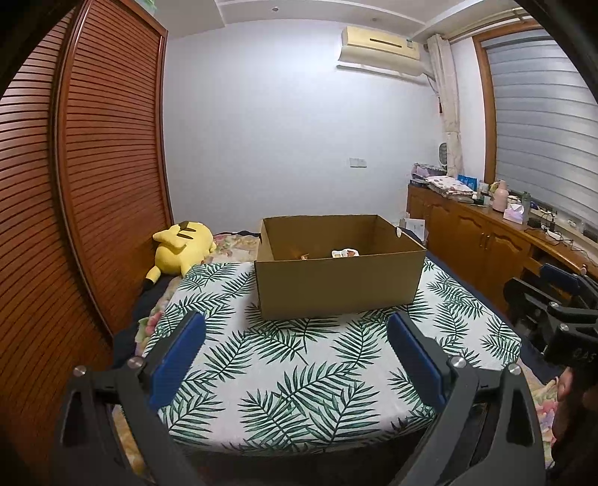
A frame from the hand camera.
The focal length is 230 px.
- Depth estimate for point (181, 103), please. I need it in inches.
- 65.8 inches
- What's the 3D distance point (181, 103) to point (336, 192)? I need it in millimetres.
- 1783 millimetres
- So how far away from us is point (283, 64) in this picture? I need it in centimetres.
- 162.9 centimetres
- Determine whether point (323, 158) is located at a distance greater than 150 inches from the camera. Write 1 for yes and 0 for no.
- 0
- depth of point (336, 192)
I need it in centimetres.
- 219.6 centimetres
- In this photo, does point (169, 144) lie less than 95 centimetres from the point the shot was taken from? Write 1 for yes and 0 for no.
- 0
